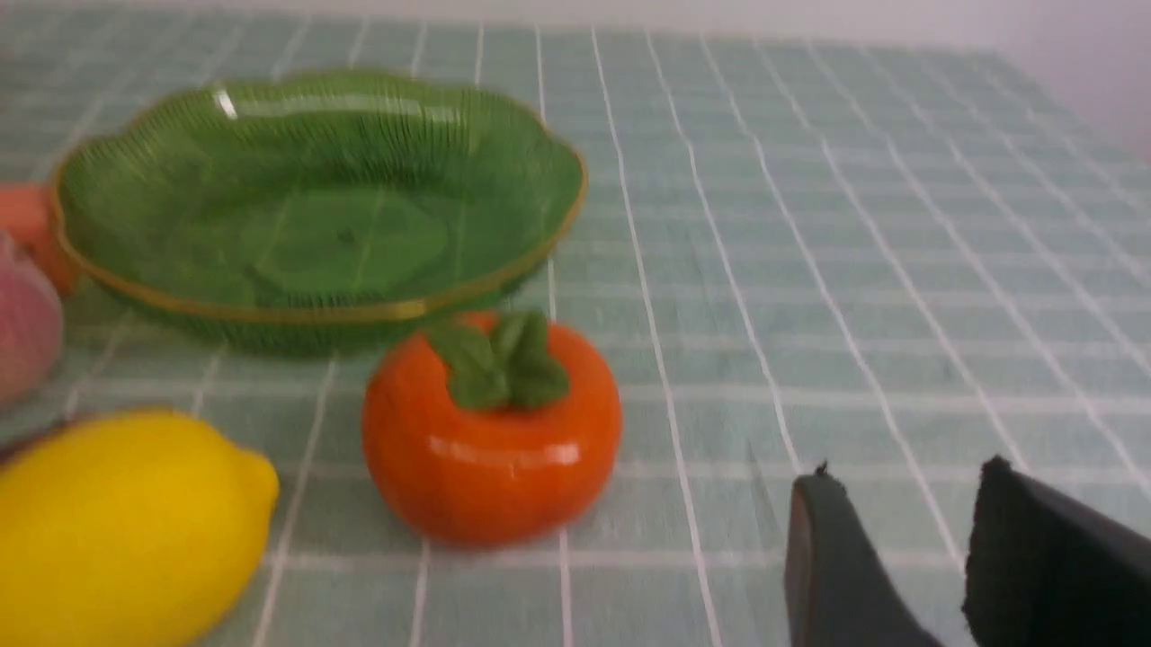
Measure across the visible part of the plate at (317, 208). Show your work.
True size ≈ 23.5 cm
Edge pixels: (59, 239), (587, 183)
Size in pixels = √((587 - 59)² + (239 - 183)²) = 531 px
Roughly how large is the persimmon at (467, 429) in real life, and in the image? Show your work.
True size ≈ 8.5 cm
Edge pixels: (362, 429), (621, 429)
Size in pixels = 621 - 362 = 259 px
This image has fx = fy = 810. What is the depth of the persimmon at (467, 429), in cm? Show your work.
Depth = focal length × true size / size in pixels = 810 × 8.5 / 259 = 26.6 cm
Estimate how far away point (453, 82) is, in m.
0.60
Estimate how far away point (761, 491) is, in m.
0.32
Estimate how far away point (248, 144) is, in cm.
47.3
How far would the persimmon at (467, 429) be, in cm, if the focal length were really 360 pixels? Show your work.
Depth = focal length × true size / size in pixels = 360 × 8.5 / 259 = 11.8 cm
